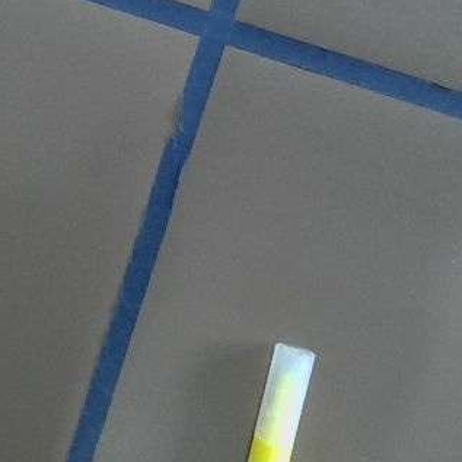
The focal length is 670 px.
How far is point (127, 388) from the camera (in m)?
0.265
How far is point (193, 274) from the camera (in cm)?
26.3
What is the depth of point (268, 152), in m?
0.261
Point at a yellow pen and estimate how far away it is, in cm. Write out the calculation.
Pixel: (292, 363)
Opposite edges: (249, 448), (289, 458)
Size in the image = sqrt((289 - 249)^2 + (458 - 448)^2) = 41 px
Physical size ≈ 1.5 cm
Distance = focal length * physical size / size in the image = 670 * 1.5 / 41 = 24.5 cm
